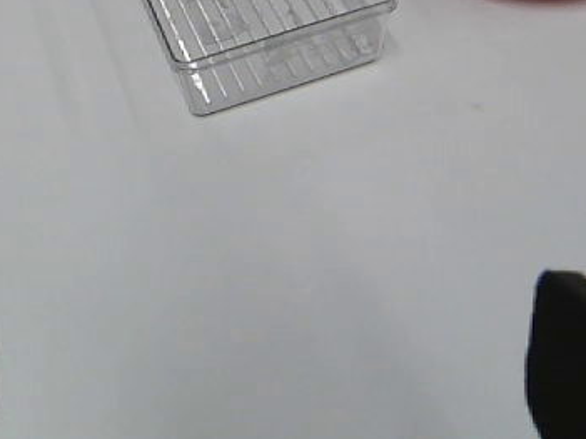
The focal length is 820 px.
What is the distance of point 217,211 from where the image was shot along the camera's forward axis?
17.12 inches

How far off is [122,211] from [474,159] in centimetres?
19.1

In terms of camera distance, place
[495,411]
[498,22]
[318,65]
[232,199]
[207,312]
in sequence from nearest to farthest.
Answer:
[495,411], [207,312], [232,199], [318,65], [498,22]

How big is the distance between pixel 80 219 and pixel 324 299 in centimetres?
13.5

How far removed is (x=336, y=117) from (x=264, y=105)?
4.3cm

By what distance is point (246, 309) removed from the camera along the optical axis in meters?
0.40

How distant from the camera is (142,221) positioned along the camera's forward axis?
433 mm

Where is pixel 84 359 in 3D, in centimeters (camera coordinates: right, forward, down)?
(-9.7, 39.0, 6.4)

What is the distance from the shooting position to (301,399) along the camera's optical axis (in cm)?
37.7

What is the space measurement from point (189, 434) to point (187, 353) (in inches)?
1.47

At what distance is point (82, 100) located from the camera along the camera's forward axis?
18.95 inches

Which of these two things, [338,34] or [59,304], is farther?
[338,34]

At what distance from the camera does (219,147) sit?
459 mm

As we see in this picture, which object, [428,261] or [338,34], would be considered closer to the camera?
[428,261]

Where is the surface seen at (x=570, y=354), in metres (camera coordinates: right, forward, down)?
(0.036, 0.112, 0.017)

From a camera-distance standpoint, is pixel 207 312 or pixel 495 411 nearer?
pixel 495 411

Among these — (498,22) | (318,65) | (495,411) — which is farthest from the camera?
(498,22)

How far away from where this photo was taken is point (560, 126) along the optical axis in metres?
0.46

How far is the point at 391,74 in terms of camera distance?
48.7 centimetres

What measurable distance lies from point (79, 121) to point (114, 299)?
12.2cm

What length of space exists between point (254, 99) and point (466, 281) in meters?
0.16

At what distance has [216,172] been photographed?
0.45 m

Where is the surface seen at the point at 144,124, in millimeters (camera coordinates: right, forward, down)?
(-86, 470, -55)
